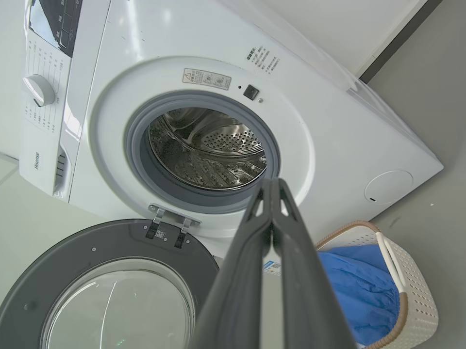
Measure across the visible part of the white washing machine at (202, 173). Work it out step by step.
Actual size ≈ 98.1 cm
Endpoints: (21, 173), (435, 173)
Apparent size = 435 − 21 = 414 px
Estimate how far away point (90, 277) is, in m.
0.512
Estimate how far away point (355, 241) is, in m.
0.576
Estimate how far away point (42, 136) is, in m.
0.487
